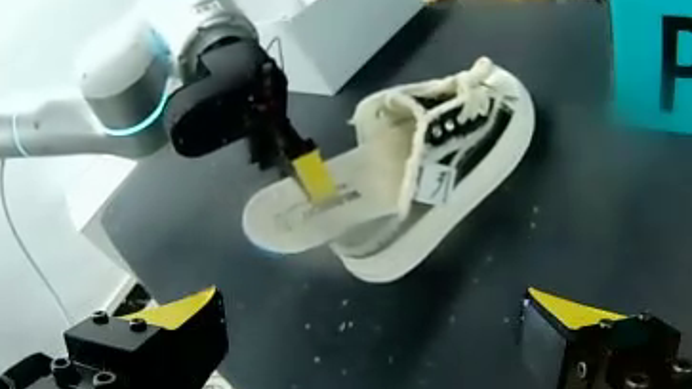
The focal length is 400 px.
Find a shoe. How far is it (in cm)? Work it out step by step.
Pixel: (439, 142)
Opposite edges: (353, 124), (448, 232)
Span in the image = √((448 - 353)² + (232 - 124)²) = 144 px
Physical span ≈ 12.6 cm
Depth = focal length × physical span / span in the image = 400 × 12.6 / 144 = 35.0 cm
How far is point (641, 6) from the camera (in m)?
0.259
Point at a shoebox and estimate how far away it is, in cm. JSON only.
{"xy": [325, 14], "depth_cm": 57.3}
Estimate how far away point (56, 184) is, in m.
1.241
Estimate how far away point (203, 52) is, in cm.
35.2
